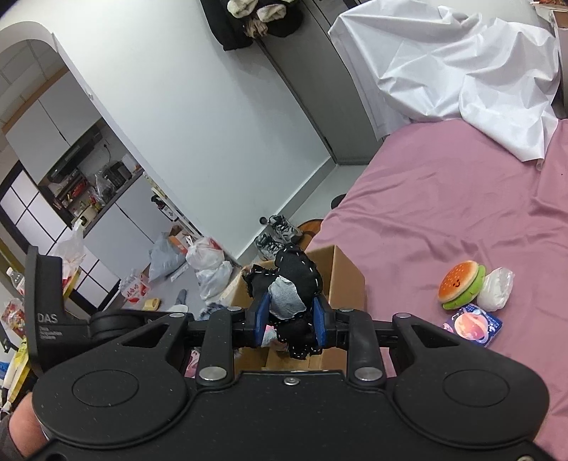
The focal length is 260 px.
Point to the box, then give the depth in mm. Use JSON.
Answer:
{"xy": [346, 280], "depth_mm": 283}

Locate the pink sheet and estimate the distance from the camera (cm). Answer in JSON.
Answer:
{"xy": [462, 199], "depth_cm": 33.3}

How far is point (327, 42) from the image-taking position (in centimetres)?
99.5

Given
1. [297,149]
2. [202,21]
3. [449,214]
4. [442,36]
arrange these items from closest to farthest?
[449,214] → [442,36] → [202,21] → [297,149]

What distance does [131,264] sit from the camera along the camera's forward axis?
6.770 ft

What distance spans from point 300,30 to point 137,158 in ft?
3.286

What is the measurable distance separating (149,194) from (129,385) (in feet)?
7.789

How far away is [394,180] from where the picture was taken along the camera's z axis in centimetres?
45.8

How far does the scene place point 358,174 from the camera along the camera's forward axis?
57.70 inches

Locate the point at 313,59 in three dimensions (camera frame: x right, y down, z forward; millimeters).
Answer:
(115, -881, 1131)

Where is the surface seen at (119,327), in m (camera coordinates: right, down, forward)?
(-0.105, 0.058, 0.131)

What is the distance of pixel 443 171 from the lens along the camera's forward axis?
396 mm

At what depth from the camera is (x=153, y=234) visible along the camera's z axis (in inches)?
84.58

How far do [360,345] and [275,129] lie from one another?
146.8 cm

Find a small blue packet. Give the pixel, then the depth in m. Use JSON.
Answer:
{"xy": [474, 325], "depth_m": 0.194}

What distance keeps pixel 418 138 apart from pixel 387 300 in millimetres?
380

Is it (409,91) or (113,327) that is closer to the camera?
(113,327)

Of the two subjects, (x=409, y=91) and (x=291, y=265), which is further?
(x=409, y=91)

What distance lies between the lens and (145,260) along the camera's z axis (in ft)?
7.007

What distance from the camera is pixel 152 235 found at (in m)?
2.142

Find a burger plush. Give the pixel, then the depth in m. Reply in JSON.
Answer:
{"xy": [462, 282], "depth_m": 0.224}
